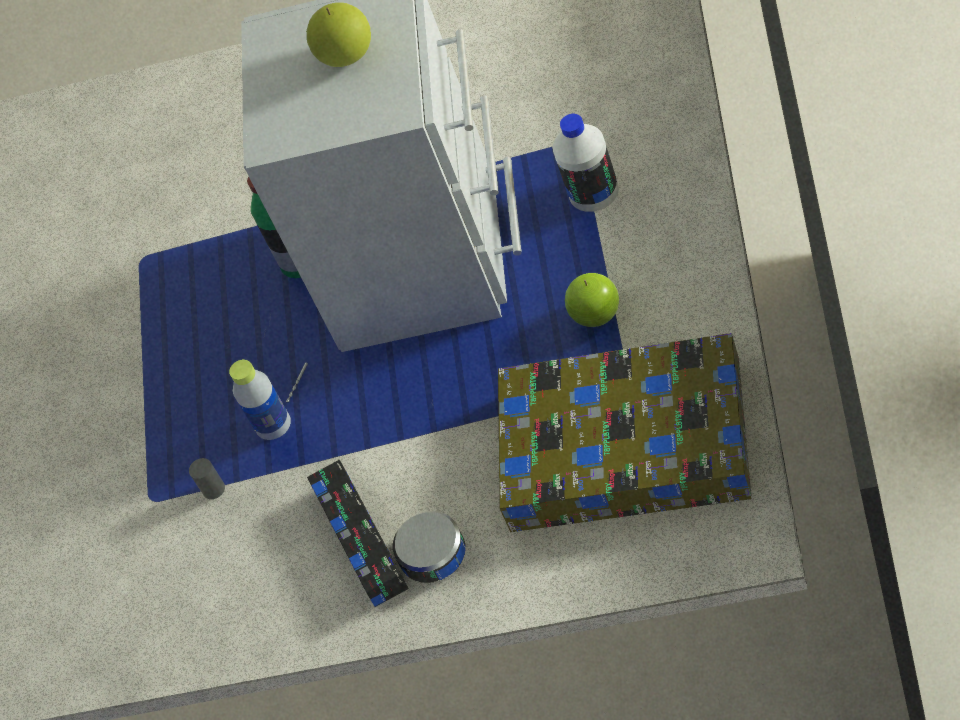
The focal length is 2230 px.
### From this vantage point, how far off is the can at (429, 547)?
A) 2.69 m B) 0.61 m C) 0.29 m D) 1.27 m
A

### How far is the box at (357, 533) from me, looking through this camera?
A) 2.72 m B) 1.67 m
A

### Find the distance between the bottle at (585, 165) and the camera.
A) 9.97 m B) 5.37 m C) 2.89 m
C

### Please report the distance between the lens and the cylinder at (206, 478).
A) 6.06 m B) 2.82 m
B

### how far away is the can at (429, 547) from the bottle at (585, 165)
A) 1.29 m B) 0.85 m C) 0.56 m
C

